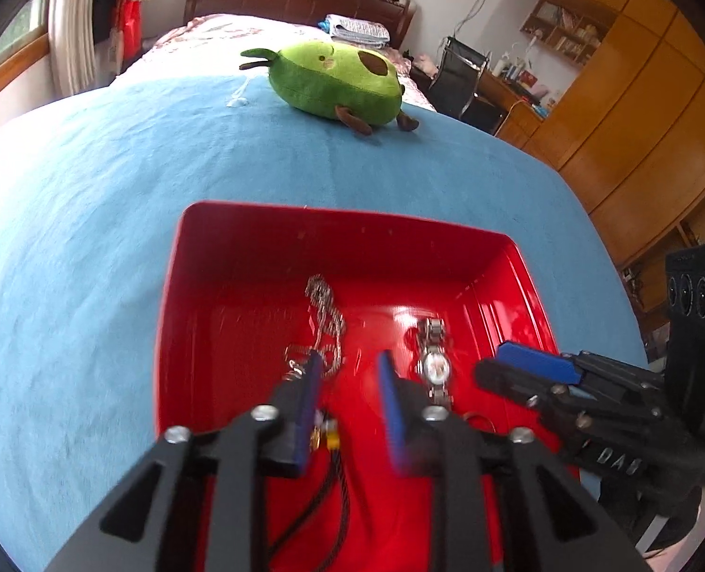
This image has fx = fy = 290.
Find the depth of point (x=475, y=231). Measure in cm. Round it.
The depth of point (x=475, y=231) is 20 cm.
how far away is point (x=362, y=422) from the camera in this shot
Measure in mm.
From the viewpoint of this photo, point (x=362, y=422) is 176 mm away.
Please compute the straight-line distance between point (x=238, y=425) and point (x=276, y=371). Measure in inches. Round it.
Point (x=238, y=425) and point (x=276, y=371) are 4 in apart.
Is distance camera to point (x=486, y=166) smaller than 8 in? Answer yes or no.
No
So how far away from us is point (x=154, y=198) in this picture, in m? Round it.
From the viewpoint of this photo, point (x=154, y=198) is 0.20 m away.
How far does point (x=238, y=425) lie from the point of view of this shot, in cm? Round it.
In this image, the depth of point (x=238, y=425) is roughly 7 cm.
